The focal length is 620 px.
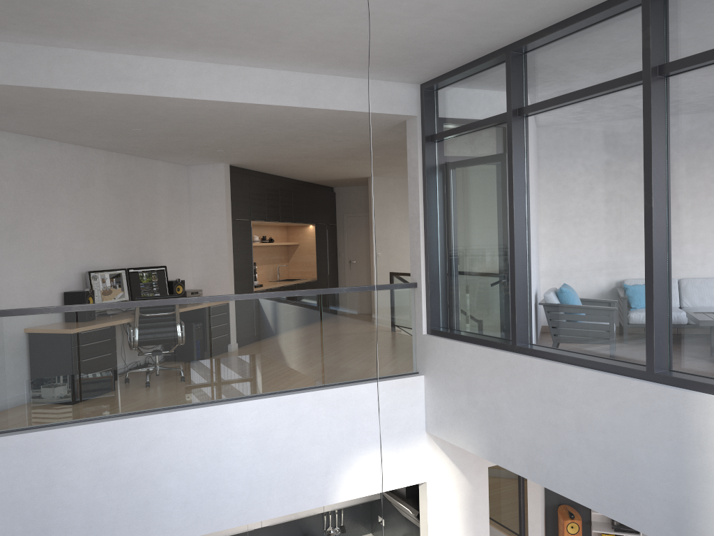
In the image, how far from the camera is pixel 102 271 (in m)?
7.10

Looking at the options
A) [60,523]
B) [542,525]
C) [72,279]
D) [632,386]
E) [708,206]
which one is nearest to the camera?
[708,206]

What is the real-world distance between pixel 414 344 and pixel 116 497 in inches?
116

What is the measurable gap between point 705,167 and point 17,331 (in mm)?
4711

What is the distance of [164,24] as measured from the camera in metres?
4.13

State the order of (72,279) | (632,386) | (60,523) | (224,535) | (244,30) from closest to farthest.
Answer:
(632,386) < (244,30) < (60,523) < (72,279) < (224,535)

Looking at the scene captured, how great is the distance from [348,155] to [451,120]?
2946mm

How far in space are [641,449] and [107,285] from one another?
5.78 m

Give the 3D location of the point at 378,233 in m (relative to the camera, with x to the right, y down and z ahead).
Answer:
(0.39, -0.63, 11.33)

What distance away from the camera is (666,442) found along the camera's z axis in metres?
3.66

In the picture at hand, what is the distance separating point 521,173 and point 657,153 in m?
1.24

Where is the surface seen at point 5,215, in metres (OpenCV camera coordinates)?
(-3.43, -0.51, 6.03)

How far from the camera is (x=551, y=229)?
15.2ft

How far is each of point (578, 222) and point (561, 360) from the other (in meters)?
0.99

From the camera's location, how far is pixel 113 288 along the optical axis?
7.25m

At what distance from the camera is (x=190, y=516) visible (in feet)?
16.5

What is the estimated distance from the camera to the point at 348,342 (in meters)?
5.75

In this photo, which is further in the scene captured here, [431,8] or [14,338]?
[14,338]

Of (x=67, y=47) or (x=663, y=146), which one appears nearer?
(x=663, y=146)

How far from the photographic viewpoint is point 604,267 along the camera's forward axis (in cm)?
422

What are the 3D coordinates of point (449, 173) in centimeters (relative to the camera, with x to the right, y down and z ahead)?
(86, -88, 578)

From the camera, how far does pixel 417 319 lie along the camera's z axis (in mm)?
6079

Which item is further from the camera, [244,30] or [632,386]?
[244,30]
